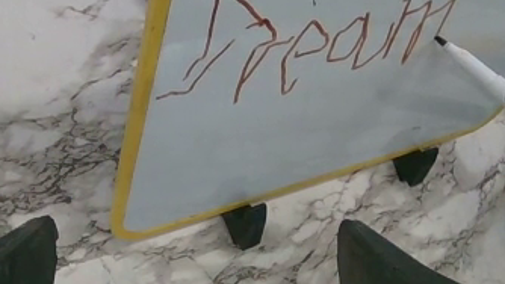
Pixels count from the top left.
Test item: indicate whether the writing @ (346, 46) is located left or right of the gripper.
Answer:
right
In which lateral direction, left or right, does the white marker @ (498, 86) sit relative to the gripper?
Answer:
right
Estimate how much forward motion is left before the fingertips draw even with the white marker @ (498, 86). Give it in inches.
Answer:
4.9 inches
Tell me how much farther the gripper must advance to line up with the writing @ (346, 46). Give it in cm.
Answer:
12.4 centimeters
